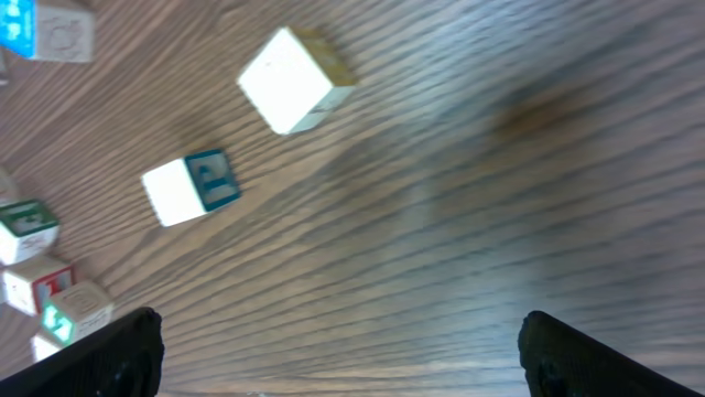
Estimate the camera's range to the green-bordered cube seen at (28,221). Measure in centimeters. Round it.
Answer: about 26 cm
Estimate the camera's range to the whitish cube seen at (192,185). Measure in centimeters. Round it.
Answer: about 17 cm
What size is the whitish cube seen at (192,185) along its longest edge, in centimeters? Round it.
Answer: about 4 cm
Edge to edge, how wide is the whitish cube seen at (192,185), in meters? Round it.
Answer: about 0.03 m
